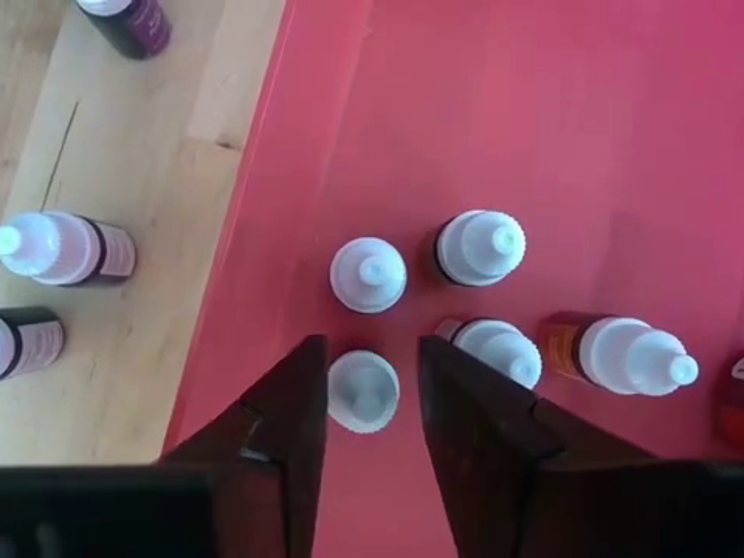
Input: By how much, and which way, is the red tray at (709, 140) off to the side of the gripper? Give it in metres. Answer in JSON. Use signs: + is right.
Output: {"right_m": 0.105}
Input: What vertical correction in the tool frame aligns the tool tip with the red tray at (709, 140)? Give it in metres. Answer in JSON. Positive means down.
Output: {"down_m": -0.042}
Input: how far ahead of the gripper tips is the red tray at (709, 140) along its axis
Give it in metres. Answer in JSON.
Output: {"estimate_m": 0.064}
